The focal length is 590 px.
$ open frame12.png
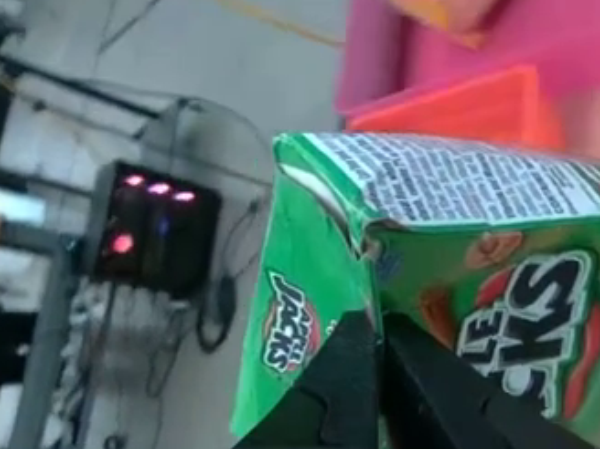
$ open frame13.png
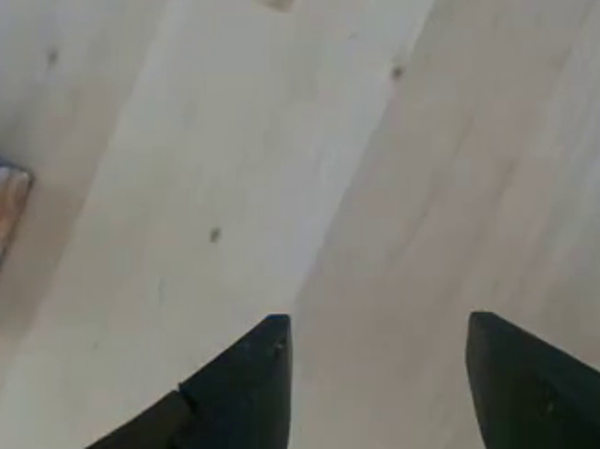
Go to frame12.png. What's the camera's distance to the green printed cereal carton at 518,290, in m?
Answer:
0.106 m.
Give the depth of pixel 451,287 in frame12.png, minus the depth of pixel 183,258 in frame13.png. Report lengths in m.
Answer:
-0.117 m.
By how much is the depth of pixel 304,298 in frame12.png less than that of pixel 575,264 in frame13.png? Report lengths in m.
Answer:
0.070 m.
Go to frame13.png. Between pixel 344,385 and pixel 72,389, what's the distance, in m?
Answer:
0.106 m.
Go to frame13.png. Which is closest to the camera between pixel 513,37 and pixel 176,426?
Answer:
Pixel 176,426.
